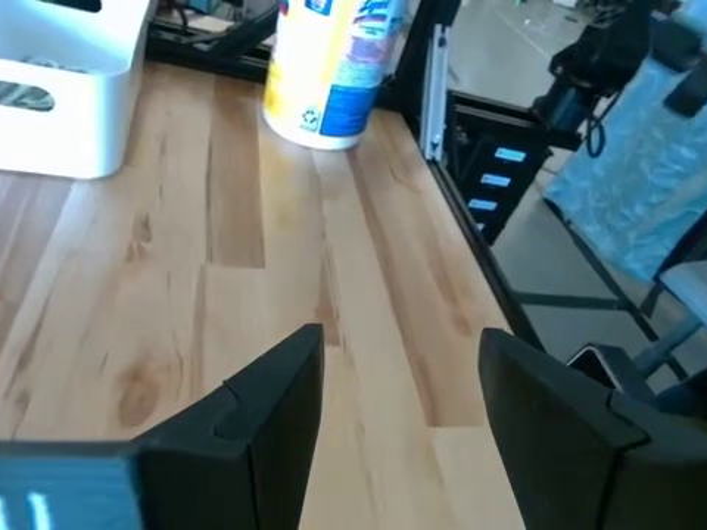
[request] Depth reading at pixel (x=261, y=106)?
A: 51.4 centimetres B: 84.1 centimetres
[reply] A
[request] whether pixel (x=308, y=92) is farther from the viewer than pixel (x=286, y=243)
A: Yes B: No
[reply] A
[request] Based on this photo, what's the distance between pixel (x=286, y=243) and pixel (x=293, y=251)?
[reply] 0.9 centimetres
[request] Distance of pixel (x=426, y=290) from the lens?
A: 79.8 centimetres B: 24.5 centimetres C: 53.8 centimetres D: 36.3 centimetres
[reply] D
